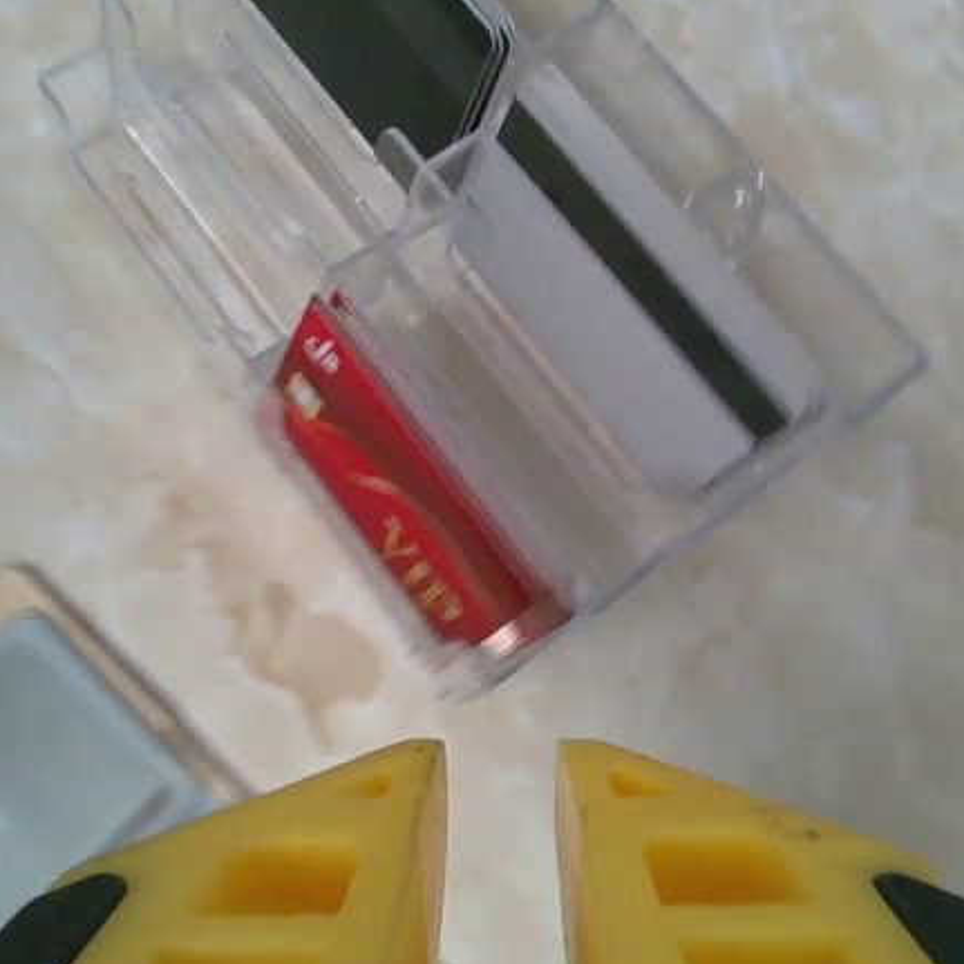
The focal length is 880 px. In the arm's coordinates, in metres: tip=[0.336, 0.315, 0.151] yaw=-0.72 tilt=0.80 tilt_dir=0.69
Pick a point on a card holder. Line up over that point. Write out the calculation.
Card holder: at (555, 446)
Going straight down, the gripper lands at: (410, 769)
Gap right in the image ≈ 0.040 m
Gap up in the image ≈ 0.088 m
Image right, in the arm's axes = (cos(yaw), sin(yaw)) = (cos(-0.72), sin(-0.72)) = (0.752, -0.659)
Image up, in the arm's axes = (-sin(yaw), cos(yaw)) = (0.659, 0.752)
Move = gap right × image right + gap up × image up = 0.040 × (0.752, -0.659) + 0.088 × (0.659, 0.752) = (0.088, 0.040) m
Target = tip + move = (0.336, 0.315) + (0.088, 0.040) = (0.424, 0.355) m
Distance to move = √(0.088² + 0.040²) = 0.097 m
Lined up before moving (within 0.02 m)? 0.097 ≥ 0.02, so no
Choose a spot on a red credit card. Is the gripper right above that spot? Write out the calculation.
Red credit card: at (376, 461)
Going straight down, the gripper lands at: (410, 769)
Gap right in the image ≈ -0.012 m
Gap up in the image ≈ 0.070 m
Image right, in the arm's axes = (cos(yaw), sin(yaw)) = (cos(-0.72), sin(-0.72)) = (0.752, -0.659)
Image up, in the arm's axes = (-sin(yaw), cos(yaw)) = (0.659, 0.752)
Move = gap right × image right + gap up × image up = -0.012 × (0.752, -0.659) + 0.070 × (0.659, 0.752) = (0.037, 0.061) m
Target = tip + move = (0.336, 0.315) + (0.037, 0.061) = (0.373, 0.376) m
Distance to move = √(0.037² + 0.061²) = 0.071 m
Lined up (within 0.02 m)? 0.071 ≥ 0.02, so no
